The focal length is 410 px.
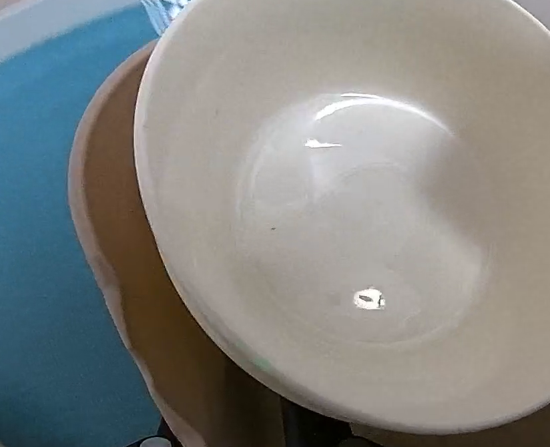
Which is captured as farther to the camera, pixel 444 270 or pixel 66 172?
pixel 66 172

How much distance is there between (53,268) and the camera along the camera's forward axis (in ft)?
0.529

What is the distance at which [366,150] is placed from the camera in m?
0.125

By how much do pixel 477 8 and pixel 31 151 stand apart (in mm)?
208

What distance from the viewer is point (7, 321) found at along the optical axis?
0.148 metres

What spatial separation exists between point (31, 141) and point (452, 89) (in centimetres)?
20.0

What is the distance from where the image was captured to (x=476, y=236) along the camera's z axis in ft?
0.392

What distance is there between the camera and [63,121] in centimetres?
19.8

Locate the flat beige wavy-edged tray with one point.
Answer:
(182, 363)

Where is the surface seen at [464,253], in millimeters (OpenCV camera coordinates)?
(60, 8, 120)

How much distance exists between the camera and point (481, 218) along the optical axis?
0.120 meters

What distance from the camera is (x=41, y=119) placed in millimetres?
197

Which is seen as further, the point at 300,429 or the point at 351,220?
the point at 351,220

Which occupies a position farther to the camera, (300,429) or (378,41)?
(378,41)

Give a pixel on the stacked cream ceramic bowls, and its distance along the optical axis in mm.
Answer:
[381,205], 124 mm

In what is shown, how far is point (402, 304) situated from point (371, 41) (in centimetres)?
7.9

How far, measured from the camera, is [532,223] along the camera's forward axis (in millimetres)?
107

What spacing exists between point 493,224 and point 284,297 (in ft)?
0.230

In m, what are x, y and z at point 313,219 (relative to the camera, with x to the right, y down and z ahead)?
(0.011, -0.001, 0.120)
